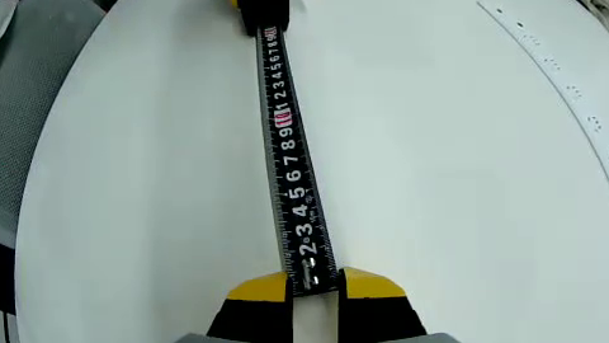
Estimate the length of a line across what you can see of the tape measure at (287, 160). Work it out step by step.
Physical span ≈ 2.4 cm
Edge pixels: (266, 166), (309, 156)
Span in the image = sqrt((309 - 266)^2 + (166 - 156)^2) = 44 px
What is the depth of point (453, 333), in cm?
10.4
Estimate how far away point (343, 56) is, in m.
0.21
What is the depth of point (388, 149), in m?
0.17
